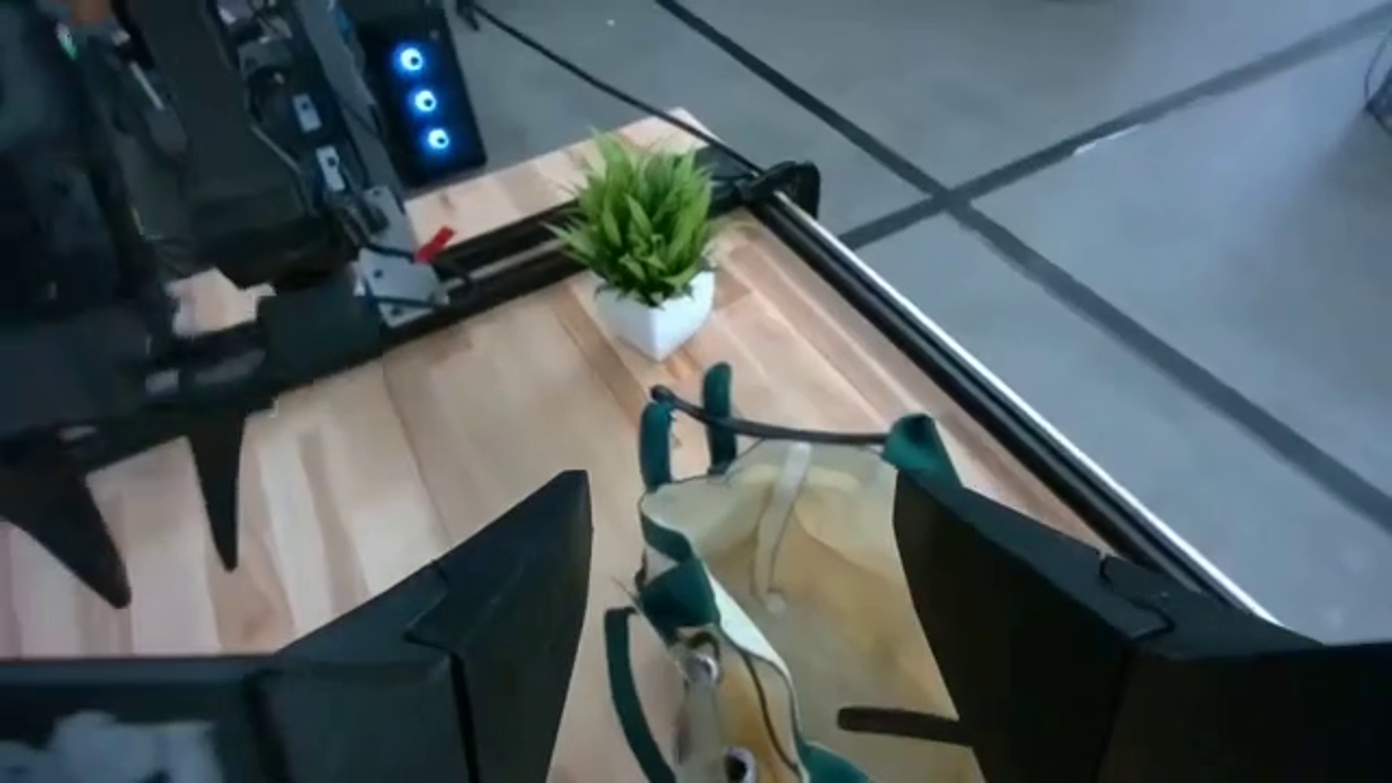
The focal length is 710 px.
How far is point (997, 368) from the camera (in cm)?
162.0
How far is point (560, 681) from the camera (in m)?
0.087
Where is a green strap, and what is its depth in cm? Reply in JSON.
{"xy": [723, 442], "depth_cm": 32.0}
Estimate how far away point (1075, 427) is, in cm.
152.5
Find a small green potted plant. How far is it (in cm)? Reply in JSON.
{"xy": [636, 231], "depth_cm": 44.7}
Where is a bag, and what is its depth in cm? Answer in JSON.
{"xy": [771, 599], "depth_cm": 39.9}
